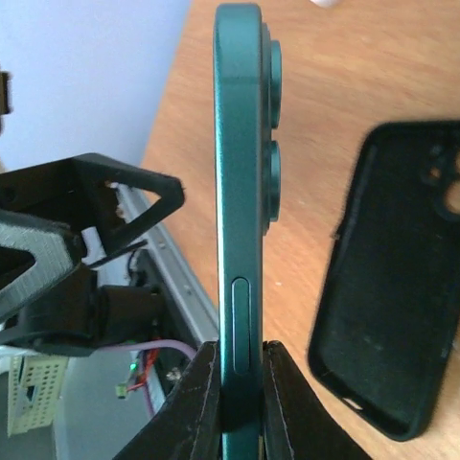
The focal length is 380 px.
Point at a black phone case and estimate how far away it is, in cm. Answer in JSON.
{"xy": [405, 253], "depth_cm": 19.0}
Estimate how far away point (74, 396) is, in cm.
69.0
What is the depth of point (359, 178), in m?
0.222
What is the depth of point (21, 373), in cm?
76.0
